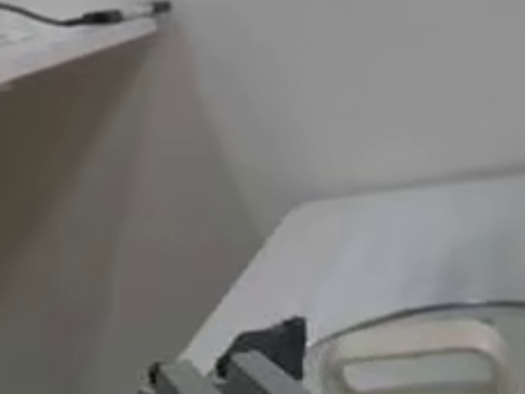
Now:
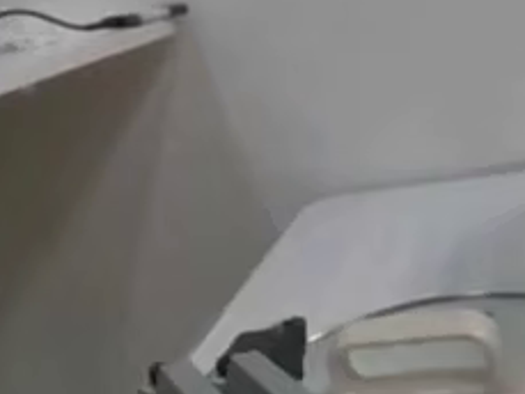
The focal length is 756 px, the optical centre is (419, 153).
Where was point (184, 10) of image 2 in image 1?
[168, 7]
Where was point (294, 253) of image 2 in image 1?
[281, 258]
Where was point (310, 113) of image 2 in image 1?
[297, 114]
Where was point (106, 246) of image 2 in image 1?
[83, 249]
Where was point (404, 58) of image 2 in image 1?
[394, 59]
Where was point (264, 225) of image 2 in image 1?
[248, 229]
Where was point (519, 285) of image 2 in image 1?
[516, 292]
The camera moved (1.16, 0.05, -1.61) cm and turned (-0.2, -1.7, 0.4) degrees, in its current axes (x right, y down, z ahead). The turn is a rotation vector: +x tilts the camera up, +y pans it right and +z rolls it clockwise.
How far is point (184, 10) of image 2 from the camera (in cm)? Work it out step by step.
In image 1: (168, 7)
Lens distortion: small
With the camera's turn undone = (168, 7) rotated by (0.2, 1.7, -0.4) degrees = (191, 7)
Parallax in x = 191 - 184 = 7 px, too small to triangulate
Estimated depth: about 74.9 cm
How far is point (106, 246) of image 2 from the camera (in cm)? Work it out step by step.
In image 1: (83, 249)
Lens distortion: small
With the camera's turn undone = (83, 249) rotated by (0.2, 1.7, -0.4) degrees = (110, 247)
Parallax in x = 110 - 106 = 4 px, too small to triangulate
Estimated depth: about 84.6 cm
